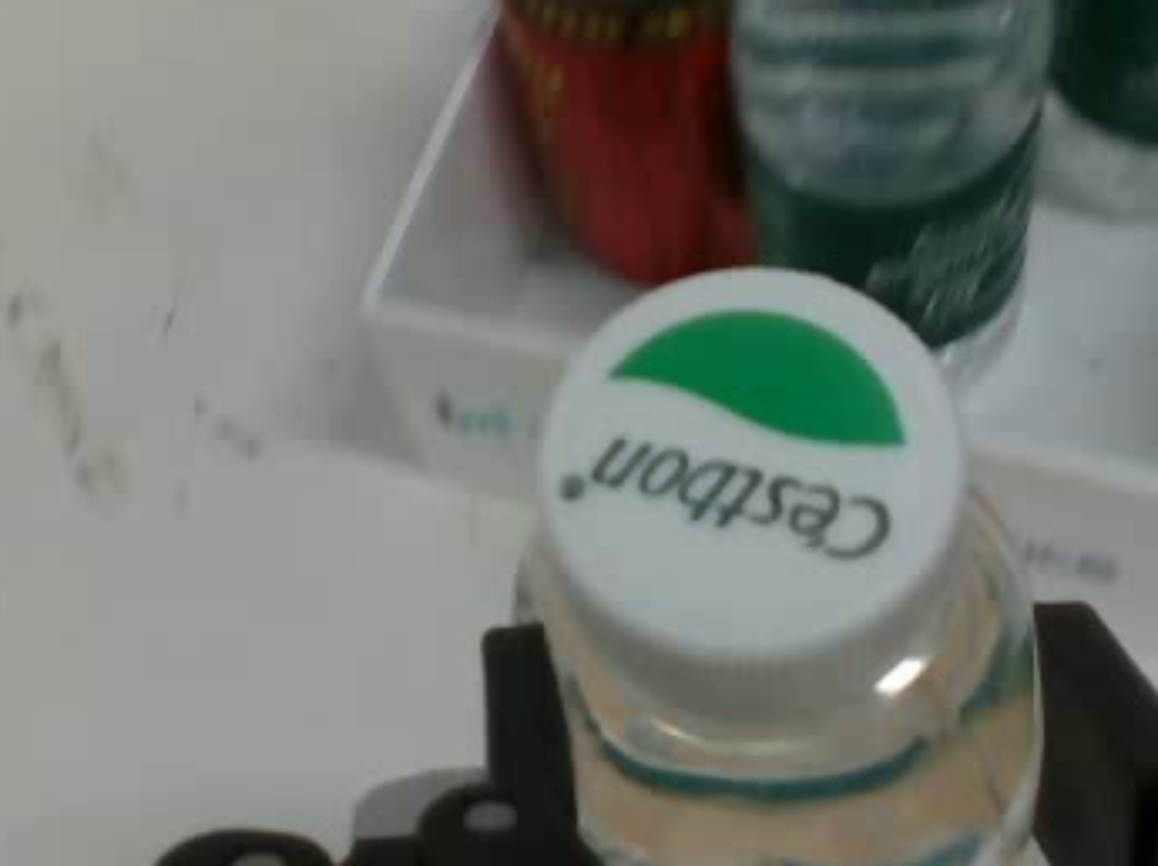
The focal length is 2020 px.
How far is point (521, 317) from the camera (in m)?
0.497
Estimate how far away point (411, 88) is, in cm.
54.1
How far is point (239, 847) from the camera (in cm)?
14.4
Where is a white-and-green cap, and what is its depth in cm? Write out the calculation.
Pixel: (750, 461)
Edge pixels: (751, 270), (751, 719)
Apparent span = 719 - 270 = 449 px
Physical span ~ 3.7 cm
Depth = focal length * physical span / apparent span = 2020 * 3.7 / 449 = 16.6 cm
